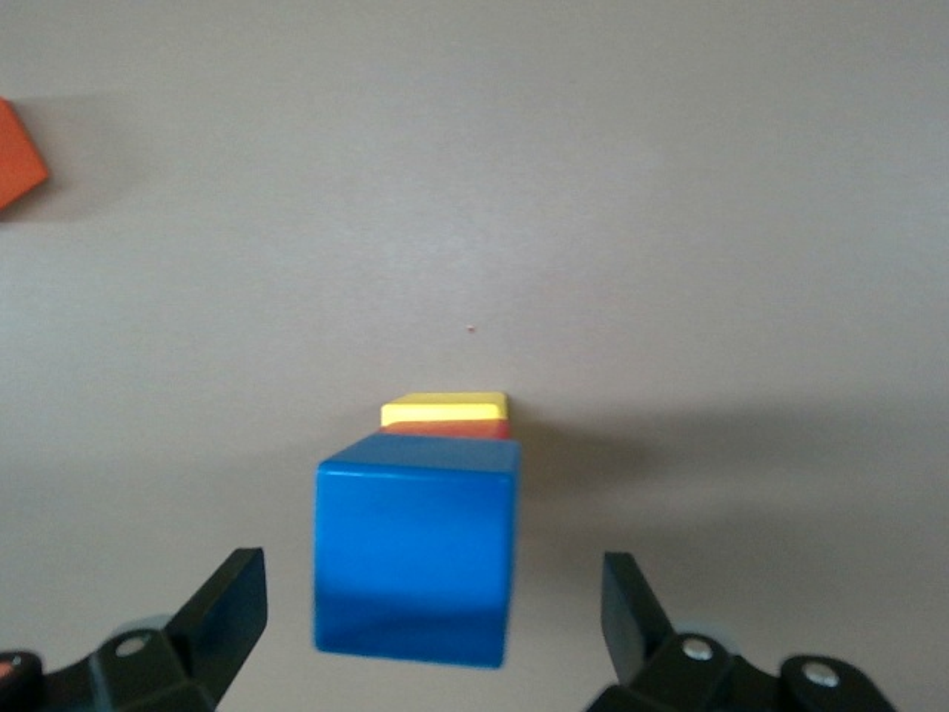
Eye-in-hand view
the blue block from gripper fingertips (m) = 0.030
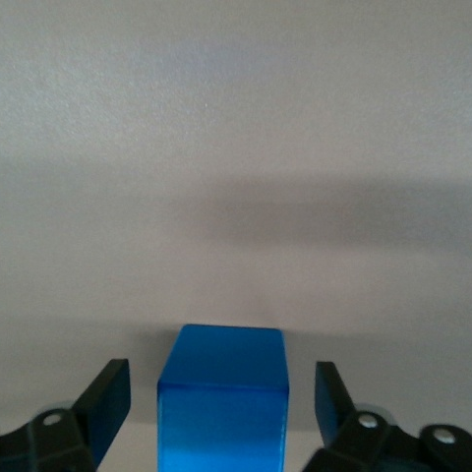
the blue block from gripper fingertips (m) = 0.026
